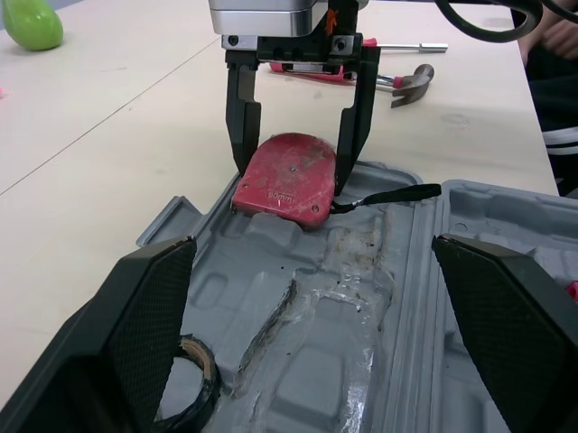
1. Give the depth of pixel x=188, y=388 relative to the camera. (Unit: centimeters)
15.6 centimeters
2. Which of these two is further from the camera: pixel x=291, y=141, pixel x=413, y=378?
pixel x=291, y=141
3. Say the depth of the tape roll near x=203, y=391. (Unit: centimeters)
14.6 centimeters
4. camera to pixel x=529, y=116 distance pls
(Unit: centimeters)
33.7 centimeters
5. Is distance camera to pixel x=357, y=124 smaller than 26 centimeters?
yes
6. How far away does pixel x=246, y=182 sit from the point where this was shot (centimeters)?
22.1 centimeters
